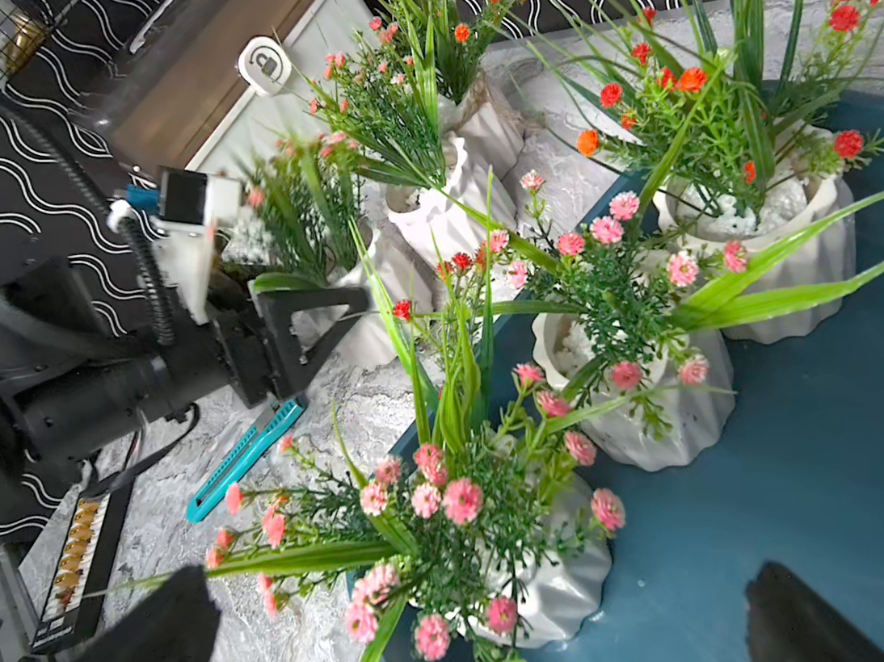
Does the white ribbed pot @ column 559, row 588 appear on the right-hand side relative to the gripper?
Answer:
Yes.
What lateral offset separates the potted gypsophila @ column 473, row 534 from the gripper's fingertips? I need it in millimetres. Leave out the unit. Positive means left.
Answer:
7
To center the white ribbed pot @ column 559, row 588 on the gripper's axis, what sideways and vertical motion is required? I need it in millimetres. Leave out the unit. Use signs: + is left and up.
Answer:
(-32, -147)
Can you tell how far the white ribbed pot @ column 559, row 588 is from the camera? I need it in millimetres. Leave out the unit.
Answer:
261
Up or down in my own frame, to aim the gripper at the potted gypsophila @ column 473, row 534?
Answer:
down
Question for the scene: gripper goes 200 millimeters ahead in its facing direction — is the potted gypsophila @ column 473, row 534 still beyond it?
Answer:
No.
